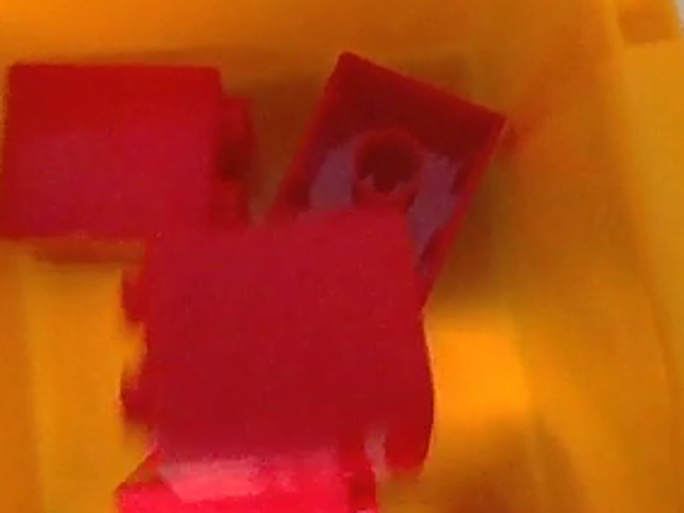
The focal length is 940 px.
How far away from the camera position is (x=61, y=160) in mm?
159

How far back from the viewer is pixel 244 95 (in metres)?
0.19

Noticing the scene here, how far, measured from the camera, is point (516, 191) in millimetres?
172

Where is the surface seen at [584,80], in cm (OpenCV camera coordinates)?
(3.2, -2.4, 12.9)

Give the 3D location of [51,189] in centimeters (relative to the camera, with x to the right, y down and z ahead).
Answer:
(-5.0, -1.2, 15.8)

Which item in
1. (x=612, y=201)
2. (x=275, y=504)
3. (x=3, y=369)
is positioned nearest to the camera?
(x=612, y=201)

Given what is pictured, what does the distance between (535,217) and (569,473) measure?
4.5 centimetres

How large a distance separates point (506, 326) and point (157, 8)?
0.09m

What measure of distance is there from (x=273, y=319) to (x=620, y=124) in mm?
51

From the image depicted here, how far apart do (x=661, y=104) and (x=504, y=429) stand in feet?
0.28

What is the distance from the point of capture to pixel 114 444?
0.607 feet

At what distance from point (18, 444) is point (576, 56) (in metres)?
0.12

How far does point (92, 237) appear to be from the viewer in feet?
0.52

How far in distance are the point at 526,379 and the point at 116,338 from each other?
0.266ft

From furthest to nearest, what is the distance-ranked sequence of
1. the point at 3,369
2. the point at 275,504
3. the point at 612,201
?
the point at 3,369
the point at 275,504
the point at 612,201

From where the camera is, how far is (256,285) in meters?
0.13

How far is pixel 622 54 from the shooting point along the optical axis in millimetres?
121

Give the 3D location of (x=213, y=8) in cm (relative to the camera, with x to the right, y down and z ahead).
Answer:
(-2.1, -4.0, 15.0)

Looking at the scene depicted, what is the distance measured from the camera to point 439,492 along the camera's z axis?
18.6 cm

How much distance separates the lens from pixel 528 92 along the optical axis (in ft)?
0.50

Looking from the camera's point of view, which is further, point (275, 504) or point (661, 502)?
point (275, 504)

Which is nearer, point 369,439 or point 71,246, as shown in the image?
point 369,439
